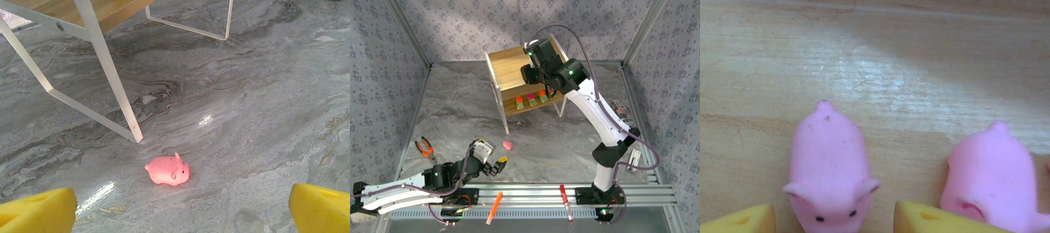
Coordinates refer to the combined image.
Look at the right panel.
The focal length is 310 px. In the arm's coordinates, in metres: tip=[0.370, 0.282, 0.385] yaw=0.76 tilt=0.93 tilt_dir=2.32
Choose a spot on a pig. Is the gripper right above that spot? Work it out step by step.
Pig: pixel (829, 166)
Spot straight below the gripper: (834, 218)
Offset right in the picture ≈ -0.001 m
Offset up in the picture ≈ 0.016 m
Picture right, in the arm's axes = (cos(yaw), sin(yaw)) = (cos(0.76), sin(0.76)) = (0.725, 0.689)
Picture up, in the arm's axes = (-sin(yaw), cos(yaw)) = (-0.689, 0.725)
Move = offset right × picture right + offset up × picture up = -0.001 × (0.725, 0.689) + 0.016 × (-0.689, 0.725) = (-0.012, 0.011) m
Target = tip + move = (0.370, 0.282) + (-0.012, 0.011) = (0.358, 0.293) m
Length of the move = √((-0.012)² + 0.011²) = 0.016 m
Lined up (within 0.02 m)? 0.016 < 0.02, so yes
